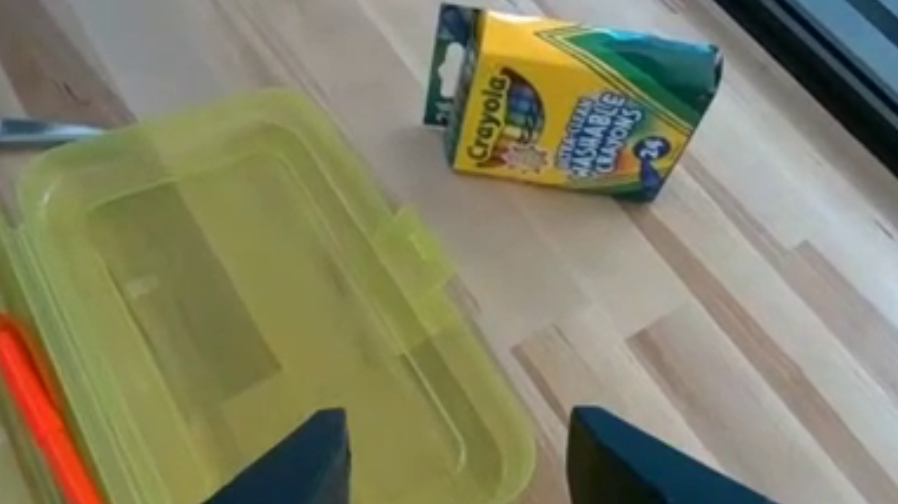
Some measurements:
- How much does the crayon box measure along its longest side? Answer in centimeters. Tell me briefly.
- 11.9 centimetres.
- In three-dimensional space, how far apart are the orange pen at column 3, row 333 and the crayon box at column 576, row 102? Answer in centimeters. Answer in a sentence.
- My estimate is 25.5 centimetres.
